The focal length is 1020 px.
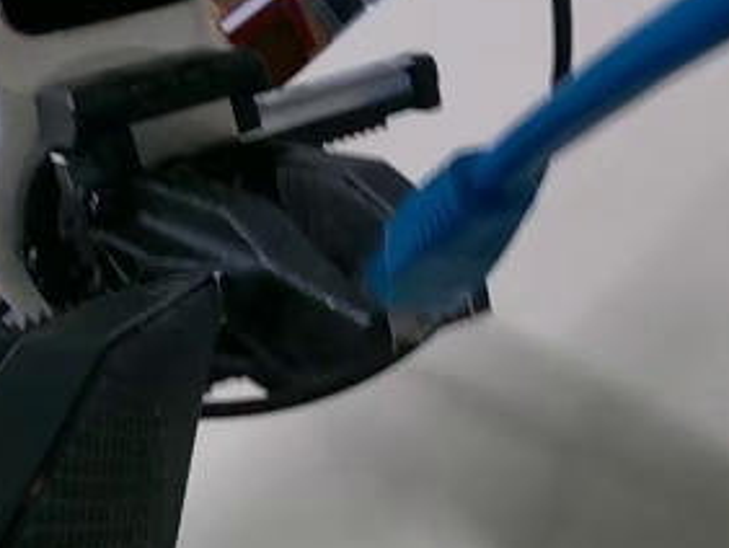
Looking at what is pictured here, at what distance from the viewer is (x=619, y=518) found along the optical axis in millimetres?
257

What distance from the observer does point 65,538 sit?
2.67 inches

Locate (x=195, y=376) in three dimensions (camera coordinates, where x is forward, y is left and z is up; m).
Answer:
(0.097, 0.015, -0.009)

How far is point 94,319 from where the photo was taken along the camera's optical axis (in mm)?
85

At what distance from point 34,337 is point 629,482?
0.690 feet

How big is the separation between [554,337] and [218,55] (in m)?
0.171

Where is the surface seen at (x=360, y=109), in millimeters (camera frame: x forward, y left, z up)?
(244, 0, 39)

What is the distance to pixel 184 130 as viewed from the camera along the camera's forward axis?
18.3 cm

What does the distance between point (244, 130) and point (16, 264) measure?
0.168 feet

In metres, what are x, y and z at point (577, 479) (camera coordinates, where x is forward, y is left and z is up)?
(0.276, -0.058, -0.056)

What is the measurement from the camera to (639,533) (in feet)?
0.818

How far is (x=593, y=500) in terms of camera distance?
26.7cm

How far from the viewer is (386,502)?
0.324 metres

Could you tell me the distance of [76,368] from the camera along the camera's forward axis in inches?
2.98

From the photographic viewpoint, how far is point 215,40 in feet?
0.647
